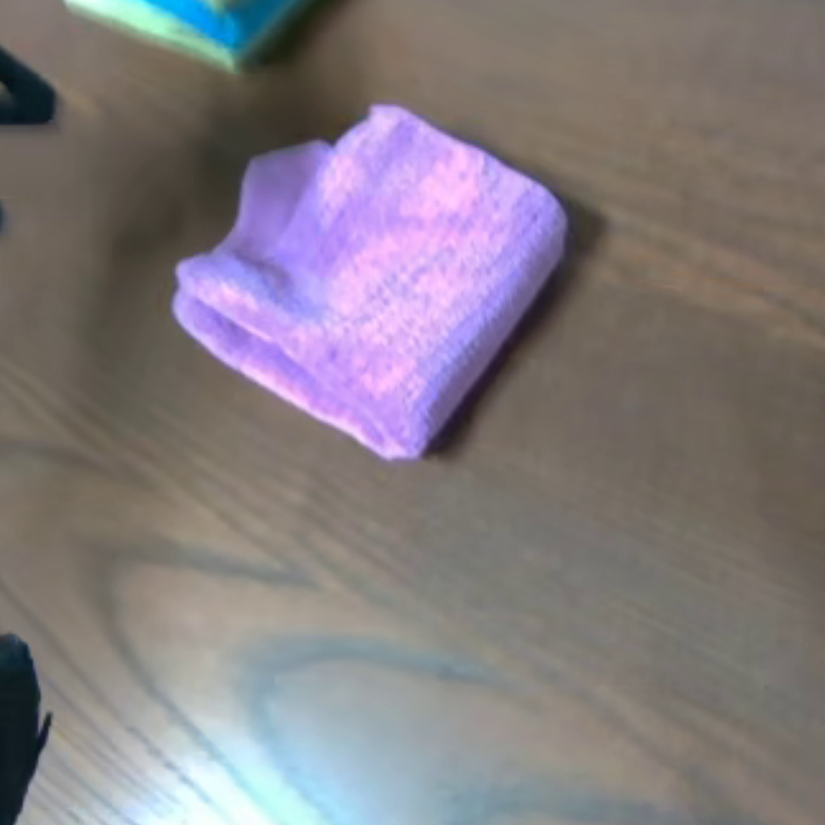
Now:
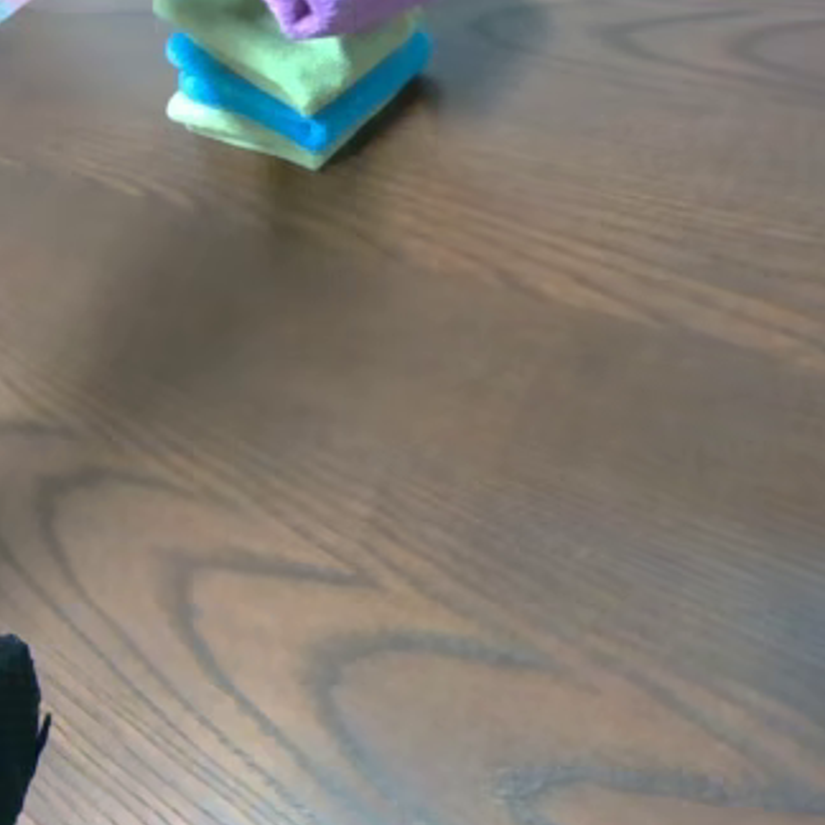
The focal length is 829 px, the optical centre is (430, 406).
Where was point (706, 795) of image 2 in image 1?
[651, 824]
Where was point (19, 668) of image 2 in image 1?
on the gripper
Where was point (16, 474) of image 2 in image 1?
out of view
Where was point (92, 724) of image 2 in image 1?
hidden
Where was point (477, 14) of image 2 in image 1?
out of view
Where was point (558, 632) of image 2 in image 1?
[503, 642]
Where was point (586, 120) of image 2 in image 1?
[545, 13]
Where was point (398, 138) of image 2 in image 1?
[329, 30]
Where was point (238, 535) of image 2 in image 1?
[162, 522]
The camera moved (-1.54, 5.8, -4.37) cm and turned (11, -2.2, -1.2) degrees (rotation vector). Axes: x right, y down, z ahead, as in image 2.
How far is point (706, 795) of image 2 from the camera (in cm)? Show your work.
Same point in image 1: (651, 824)
Lens distortion: small
Corrected for the turn = (651, 824) rotated by (-11, 2.2, 1.2) degrees = (705, 1061)
Disparity in y = 1061 - 795 = 266 px
Pixels from centre = 1061 - 406 = 655 px
Depth = (focal length * move down - pixels from centre * move ahead) / disparity = (829 * 5.8 - 655 * (-4.37)) / 266 = (4808.2 - (-2862.35)) / 266 = 7670.55 / 266 = 28.8 cm
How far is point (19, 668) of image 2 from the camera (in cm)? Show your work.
Same point in image 1: it moves with the camera, so can't triangulate
Depth by eye ~ 9.2 cm
